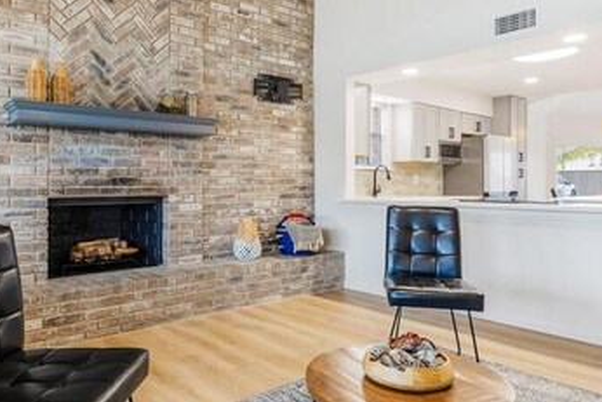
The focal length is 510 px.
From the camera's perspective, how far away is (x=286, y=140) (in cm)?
531

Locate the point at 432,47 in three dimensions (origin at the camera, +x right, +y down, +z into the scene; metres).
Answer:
(1.10, -1.30, 4.40)

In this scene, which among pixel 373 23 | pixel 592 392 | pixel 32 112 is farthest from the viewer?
pixel 373 23

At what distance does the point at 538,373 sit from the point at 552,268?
3.52ft

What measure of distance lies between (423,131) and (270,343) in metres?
4.37

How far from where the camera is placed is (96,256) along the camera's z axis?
4080mm

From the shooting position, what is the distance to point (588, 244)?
12.1 ft

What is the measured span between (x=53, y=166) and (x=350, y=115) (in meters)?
2.87

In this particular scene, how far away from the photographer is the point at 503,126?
819cm

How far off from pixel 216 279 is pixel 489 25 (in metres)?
2.97

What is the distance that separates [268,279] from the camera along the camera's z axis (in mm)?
4686

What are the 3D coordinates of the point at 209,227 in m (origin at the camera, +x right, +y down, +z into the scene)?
(-0.85, 0.24, 4.69)

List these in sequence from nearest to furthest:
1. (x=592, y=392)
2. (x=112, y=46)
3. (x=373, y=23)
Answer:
(x=592, y=392) → (x=112, y=46) → (x=373, y=23)

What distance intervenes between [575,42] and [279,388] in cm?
335

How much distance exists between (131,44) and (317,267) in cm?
265

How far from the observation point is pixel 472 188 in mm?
7804

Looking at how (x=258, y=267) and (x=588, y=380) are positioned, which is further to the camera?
(x=258, y=267)

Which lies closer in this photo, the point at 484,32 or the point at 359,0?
the point at 484,32

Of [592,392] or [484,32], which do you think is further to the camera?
[484,32]

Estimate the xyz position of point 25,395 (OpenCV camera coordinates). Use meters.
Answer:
(-0.82, 0.57, 1.48)

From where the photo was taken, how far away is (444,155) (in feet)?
24.4

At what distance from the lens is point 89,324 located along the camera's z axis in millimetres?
3550

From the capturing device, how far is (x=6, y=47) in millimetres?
3472
